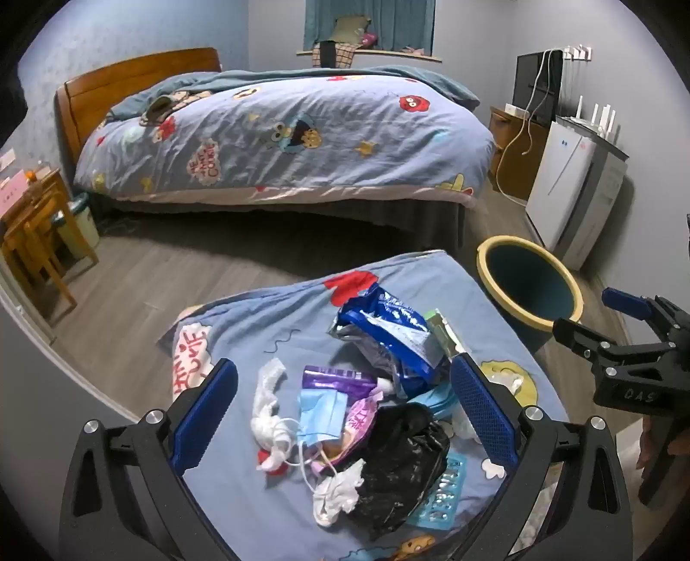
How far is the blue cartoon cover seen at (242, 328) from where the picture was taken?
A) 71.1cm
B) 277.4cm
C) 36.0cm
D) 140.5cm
C
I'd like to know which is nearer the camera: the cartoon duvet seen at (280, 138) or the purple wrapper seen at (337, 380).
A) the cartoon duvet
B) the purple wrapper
B
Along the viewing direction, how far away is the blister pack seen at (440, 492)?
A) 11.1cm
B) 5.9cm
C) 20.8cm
C
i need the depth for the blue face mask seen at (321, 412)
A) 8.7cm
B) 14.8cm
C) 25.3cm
C
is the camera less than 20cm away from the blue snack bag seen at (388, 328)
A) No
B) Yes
A
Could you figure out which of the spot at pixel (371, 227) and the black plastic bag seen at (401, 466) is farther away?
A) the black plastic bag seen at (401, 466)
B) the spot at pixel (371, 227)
B
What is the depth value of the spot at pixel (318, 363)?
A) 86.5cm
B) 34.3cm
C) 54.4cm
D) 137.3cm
B
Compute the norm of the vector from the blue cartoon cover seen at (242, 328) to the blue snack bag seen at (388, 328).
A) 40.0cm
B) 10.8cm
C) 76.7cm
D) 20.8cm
D
